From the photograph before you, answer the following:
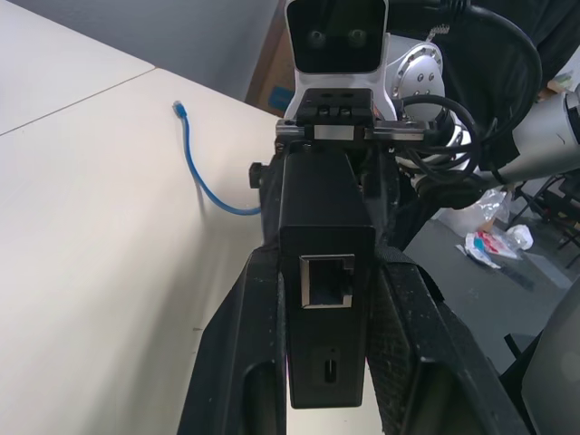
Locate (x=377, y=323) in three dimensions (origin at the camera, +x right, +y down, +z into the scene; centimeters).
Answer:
(1.9, 2.3, 7.8)

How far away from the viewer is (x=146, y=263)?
0.862 ft

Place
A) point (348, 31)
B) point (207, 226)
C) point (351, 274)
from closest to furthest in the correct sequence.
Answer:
1. point (351, 274)
2. point (348, 31)
3. point (207, 226)

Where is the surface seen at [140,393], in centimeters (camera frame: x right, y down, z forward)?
(-8.2, 9.5, 19.3)

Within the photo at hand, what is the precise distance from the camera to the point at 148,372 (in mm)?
203

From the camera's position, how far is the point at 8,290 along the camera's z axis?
0.680 feet

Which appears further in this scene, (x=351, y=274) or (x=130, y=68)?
(x=130, y=68)

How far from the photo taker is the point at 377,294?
0.079 metres

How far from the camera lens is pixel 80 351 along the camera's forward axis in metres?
0.197

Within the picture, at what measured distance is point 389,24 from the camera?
0.563 ft

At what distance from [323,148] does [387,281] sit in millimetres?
99

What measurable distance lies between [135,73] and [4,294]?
41.5 cm

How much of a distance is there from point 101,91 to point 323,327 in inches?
18.54

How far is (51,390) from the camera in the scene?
0.177m

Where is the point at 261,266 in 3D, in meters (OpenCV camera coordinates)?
(-0.006, 0.011, 0.081)

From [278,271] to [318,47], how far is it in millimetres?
122

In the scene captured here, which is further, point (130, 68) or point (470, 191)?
point (130, 68)

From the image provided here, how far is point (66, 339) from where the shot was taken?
0.653ft

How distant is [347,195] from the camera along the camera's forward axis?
0.093 meters

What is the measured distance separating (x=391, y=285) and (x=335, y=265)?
1.3 cm

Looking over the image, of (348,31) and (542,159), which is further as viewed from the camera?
(542,159)

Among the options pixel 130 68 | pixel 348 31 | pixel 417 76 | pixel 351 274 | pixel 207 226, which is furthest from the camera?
pixel 130 68

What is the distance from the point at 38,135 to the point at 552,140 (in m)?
0.458
